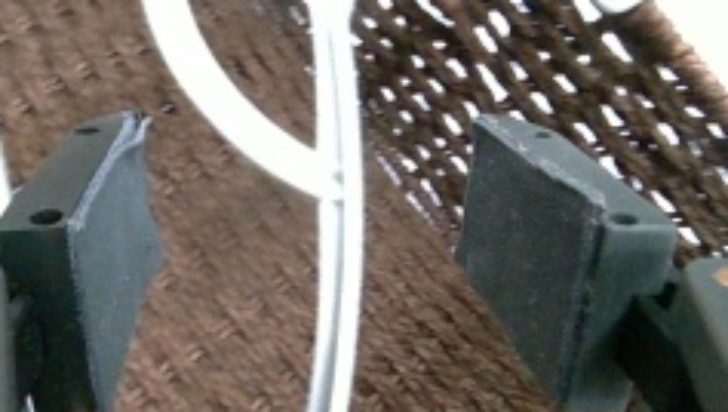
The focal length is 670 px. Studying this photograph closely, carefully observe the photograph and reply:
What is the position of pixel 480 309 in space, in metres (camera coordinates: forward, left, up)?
(0.268, -0.044, -0.040)

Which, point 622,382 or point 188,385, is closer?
point 622,382

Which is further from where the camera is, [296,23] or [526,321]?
[296,23]

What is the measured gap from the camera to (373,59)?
0.253m

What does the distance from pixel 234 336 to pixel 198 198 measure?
1.98 inches

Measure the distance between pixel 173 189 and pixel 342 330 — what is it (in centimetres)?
7.7

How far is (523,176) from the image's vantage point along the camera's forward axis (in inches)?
4.12

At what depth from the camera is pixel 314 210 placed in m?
0.252

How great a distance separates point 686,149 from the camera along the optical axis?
0.191 m

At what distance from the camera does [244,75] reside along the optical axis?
254mm

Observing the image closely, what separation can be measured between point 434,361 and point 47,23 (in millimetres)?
187

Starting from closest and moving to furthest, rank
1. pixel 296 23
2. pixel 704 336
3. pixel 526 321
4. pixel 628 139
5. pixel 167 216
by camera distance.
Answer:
pixel 704 336 < pixel 526 321 < pixel 628 139 < pixel 167 216 < pixel 296 23

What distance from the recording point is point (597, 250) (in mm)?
87

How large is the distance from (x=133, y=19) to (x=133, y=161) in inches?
6.39

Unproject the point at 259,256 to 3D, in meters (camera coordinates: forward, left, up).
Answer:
(0.235, 0.038, -0.018)

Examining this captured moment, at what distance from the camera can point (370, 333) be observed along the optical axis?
9.58 inches

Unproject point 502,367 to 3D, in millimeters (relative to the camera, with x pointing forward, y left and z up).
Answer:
(263, -52, -62)

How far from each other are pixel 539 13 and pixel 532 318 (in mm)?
122

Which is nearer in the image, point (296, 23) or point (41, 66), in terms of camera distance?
point (41, 66)

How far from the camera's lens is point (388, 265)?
25.6 centimetres

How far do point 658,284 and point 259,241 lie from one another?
0.543 feet

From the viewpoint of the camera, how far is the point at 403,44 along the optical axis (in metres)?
0.239

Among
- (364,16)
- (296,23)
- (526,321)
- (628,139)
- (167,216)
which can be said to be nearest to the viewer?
(526,321)
